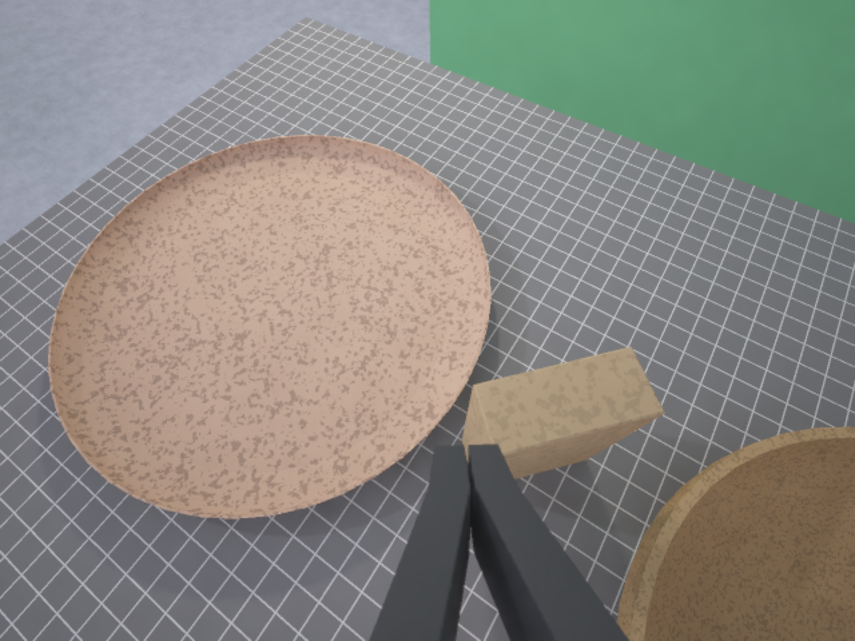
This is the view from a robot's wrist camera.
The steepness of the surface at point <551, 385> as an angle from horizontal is 0 deg.
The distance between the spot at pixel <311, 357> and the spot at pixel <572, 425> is 17 centimetres.
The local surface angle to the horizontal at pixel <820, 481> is 53 deg.
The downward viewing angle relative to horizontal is 63 deg.
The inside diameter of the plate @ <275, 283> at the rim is 27 centimetres.
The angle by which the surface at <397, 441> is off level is 26 deg.
